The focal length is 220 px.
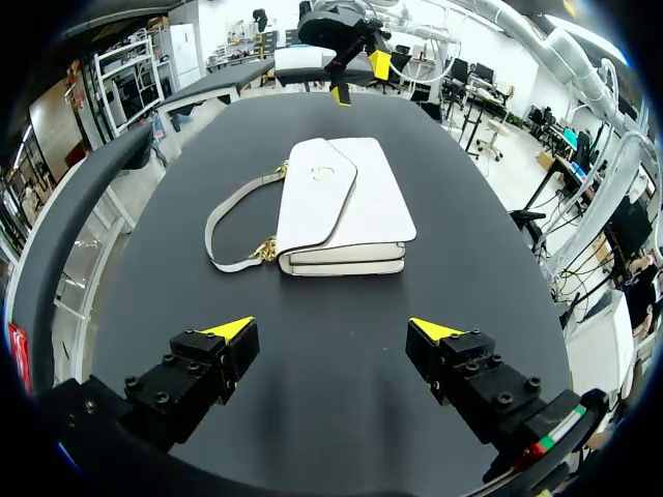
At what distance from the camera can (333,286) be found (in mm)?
233

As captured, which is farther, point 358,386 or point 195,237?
point 195,237

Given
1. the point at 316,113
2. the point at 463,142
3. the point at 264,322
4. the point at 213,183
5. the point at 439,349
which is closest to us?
the point at 439,349

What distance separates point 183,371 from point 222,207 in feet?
0.904

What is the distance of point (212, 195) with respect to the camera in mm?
320

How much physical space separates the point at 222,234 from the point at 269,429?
242 millimetres

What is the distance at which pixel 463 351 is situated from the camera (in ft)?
0.212

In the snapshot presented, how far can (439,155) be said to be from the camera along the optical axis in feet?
1.350

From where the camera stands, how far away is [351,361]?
0.186 meters

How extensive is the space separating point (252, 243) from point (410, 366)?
0.228 m

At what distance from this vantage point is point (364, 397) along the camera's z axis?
165mm

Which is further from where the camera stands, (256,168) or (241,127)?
(241,127)

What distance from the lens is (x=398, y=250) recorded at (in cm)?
20.2

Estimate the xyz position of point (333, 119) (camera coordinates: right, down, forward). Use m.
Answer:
(0.005, -0.327, 0.499)

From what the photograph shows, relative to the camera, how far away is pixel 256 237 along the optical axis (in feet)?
0.882

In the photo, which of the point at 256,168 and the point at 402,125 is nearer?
the point at 256,168

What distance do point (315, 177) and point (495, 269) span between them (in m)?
0.276

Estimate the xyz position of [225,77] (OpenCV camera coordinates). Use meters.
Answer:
(-0.823, -1.317, 1.173)

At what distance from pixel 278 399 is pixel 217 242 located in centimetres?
20.5

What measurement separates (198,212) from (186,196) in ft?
0.215

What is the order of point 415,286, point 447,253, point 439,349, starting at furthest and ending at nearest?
point 447,253 → point 415,286 → point 439,349

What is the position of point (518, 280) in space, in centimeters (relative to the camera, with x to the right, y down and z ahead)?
(27.9, 5.0, 23.5)

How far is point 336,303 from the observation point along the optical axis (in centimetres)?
22.1
